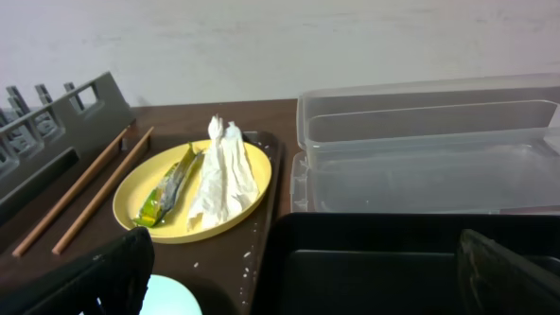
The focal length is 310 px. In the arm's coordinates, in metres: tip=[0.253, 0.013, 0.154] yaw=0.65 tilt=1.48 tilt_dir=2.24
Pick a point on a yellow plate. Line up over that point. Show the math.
Yellow plate: pixel (151, 172)
Where the gripper would land: below the image
Gap right in the image ≈ -0.214 m
Gap up in the image ≈ 0.263 m
Image right, in the arm's axes = (cos(yaw), sin(yaw)) = (cos(0.65), sin(0.65)) = (0.796, 0.605)
Image up, in the arm's axes = (-sin(yaw), cos(yaw)) = (-0.605, 0.796)
Move = gap right × image right + gap up × image up = -0.214 × (0.796, 0.605) + 0.263 × (-0.605, 0.796) = (-0.329, 0.080) m
Target = tip + move = (0.253, 0.013) + (-0.329, 0.080) = (-0.076, 0.093) m
Length of the move = √((-0.329)² + 0.080²) = 0.339 m
Lined up before the move (within 0.02 m)? 0.339 ≥ 0.02, so no
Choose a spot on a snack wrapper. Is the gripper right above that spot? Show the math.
Snack wrapper: pixel (169, 191)
Where the gripper would land: below the image
Gap right in the image ≈ -0.172 m
Gap up in the image ≈ 0.217 m
Image right, in the arm's axes = (cos(yaw), sin(yaw)) = (cos(0.65), sin(0.65)) = (0.796, 0.605)
Image up, in the arm's axes = (-sin(yaw), cos(yaw)) = (-0.605, 0.796)
Move = gap right × image right + gap up × image up = -0.172 × (0.796, 0.605) + 0.217 × (-0.605, 0.796) = (-0.268, 0.069) m
Target = tip + move = (0.253, 0.013) + (-0.268, 0.069) = (-0.015, 0.082) m
Length of the move = √((-0.268)² + 0.069²) = 0.277 m
Lined up (within 0.02 m)? 0.277 ≥ 0.02, so no
